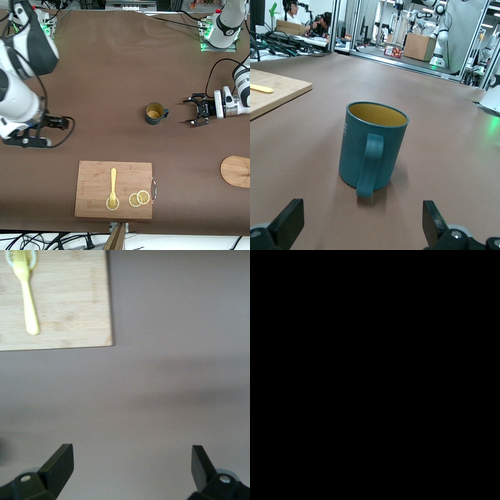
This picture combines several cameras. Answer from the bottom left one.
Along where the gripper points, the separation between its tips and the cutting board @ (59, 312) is 28.1 centimeters.
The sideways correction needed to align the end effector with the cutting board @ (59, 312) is 17.4 centimeters left.
